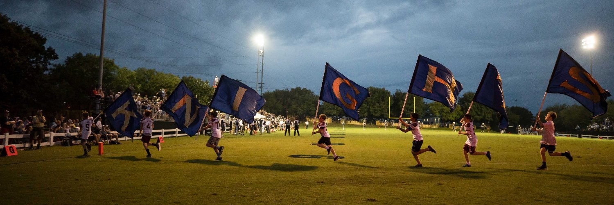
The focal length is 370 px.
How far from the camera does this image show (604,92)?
1314 cm

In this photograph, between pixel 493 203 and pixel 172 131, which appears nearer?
pixel 493 203

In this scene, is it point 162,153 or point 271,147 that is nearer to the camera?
point 162,153

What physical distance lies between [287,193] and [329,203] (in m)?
1.28

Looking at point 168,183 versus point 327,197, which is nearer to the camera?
point 327,197

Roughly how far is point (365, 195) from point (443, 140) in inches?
1131

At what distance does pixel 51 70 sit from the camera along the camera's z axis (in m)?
71.8

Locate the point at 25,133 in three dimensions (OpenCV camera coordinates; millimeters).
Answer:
(-15431, 1675, 20469)

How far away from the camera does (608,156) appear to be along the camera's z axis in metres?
18.6

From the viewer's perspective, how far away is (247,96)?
15.6 meters

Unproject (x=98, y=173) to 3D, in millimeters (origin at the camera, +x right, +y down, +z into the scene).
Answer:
(-6050, 2048, 10812)

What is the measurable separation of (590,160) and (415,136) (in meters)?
9.46

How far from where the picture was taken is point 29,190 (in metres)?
8.10

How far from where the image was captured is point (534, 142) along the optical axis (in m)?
34.7

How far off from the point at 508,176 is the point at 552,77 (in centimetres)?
469

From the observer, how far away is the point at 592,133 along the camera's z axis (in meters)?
60.7

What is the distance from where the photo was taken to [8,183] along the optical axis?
8.93 meters

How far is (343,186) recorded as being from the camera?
8930mm

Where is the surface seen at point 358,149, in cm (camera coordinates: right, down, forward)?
(301, 271, 2170)

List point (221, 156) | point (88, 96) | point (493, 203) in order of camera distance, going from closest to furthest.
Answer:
point (493, 203)
point (221, 156)
point (88, 96)

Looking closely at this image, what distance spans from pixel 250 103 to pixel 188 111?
2917mm

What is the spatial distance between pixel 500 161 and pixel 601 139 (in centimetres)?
4922

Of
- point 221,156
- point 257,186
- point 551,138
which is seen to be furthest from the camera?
point 221,156
